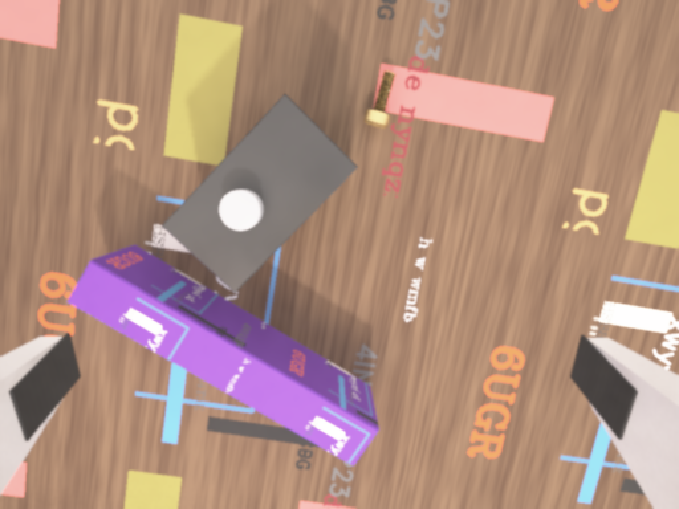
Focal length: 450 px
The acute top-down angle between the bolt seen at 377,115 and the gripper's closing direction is 75 deg.
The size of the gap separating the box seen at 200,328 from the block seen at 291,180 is 0.025 meters.
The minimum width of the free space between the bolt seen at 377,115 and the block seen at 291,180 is 0.021 meters.
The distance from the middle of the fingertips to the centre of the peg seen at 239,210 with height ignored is 0.038 meters.
